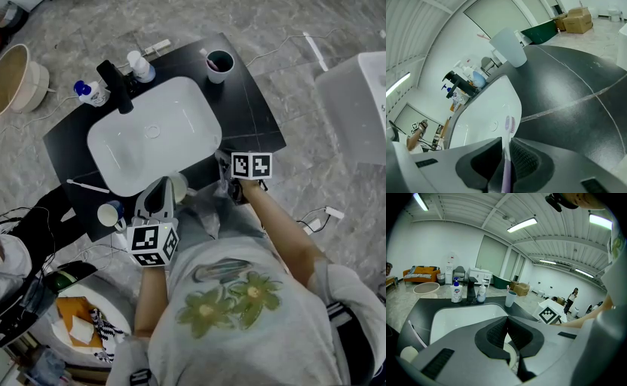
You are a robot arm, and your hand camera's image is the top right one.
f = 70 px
Q: How far does the camera sit from the cup seen at (507,47)? No need to be exact. Don't use digits.
A: one hundred ninety-four millimetres
Q: How far do you reckon the cup seen at (507,47) is from the surface at (446,111)? No need to be exact. Don't use digits.
A: four thousand nine hundred fifty millimetres
Q: How far away does the surface at (457,56) sit from the point where this was shot? No need to be exact. Don't use digits.
A: two thousand four hundred eleven millimetres
Q: What distance separates the surface at (444,71) from the camera? No need to be exact. Don't use digits.
A: two thousand five hundred eighty-one millimetres
Q: Can you tell me whether the surface at (457,84) or the surface at (526,66) is closer to the camera?
A: the surface at (526,66)
Q: Can you measure the surface at (527,110) to the surface at (457,84)? No need to be exact. Don't use digits.
A: three hundred forty-five millimetres
